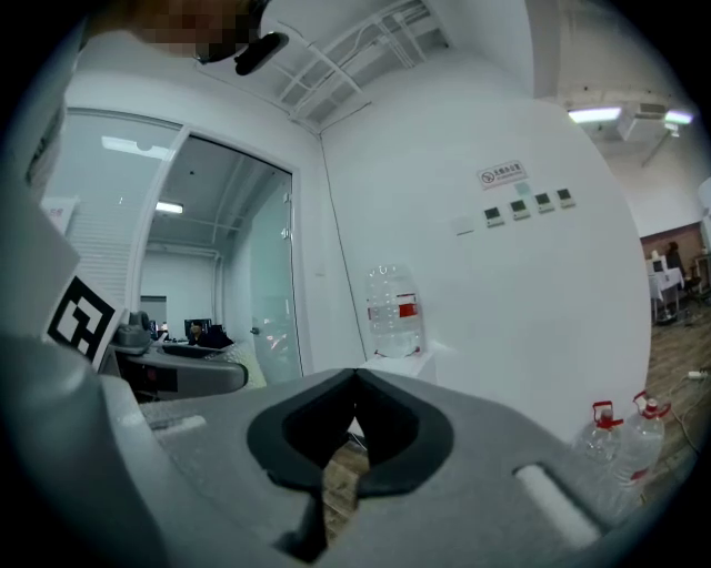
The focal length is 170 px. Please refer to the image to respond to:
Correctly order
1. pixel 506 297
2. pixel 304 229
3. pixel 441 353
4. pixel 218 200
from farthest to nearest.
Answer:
pixel 218 200, pixel 304 229, pixel 441 353, pixel 506 297

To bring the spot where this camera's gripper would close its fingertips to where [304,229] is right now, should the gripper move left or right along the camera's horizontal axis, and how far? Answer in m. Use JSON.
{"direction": "left", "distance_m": 0.399}

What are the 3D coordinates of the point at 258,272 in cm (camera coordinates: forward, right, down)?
(157.7, -100.2, -12.1)

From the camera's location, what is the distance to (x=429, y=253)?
0.859 meters

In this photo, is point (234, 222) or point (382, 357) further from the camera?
point (234, 222)

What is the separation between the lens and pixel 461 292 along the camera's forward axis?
75.0cm

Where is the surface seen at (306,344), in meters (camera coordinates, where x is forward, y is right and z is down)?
(1.091, -0.343, 0.417)

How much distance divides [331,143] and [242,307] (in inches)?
115.10

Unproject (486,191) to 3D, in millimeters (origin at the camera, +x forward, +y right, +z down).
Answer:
(665, 668, -477)

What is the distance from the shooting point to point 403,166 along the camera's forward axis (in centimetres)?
95.6

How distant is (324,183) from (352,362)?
1.578 meters

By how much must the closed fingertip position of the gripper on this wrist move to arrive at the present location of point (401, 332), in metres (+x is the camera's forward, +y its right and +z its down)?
(0.604, 0.210, 0.161)

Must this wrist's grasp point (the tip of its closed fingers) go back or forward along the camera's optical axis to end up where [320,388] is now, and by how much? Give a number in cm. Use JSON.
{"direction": "back", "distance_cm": 2.6}

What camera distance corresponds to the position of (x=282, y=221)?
1293 millimetres

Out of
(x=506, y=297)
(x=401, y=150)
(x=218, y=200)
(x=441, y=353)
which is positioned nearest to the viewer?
(x=506, y=297)

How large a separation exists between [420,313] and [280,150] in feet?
5.844

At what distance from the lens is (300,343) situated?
41.87 inches

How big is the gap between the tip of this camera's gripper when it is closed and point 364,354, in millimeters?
1057

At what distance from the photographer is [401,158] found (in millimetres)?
966

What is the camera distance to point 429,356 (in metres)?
0.753

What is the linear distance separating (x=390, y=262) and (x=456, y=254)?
37.7 centimetres

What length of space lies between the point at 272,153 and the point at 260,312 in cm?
147.7

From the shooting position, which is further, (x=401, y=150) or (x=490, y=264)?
(x=401, y=150)

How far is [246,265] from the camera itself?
264.7cm

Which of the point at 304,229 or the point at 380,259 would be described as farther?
the point at 304,229

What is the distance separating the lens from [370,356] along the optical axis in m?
1.047

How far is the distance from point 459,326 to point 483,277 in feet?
0.877
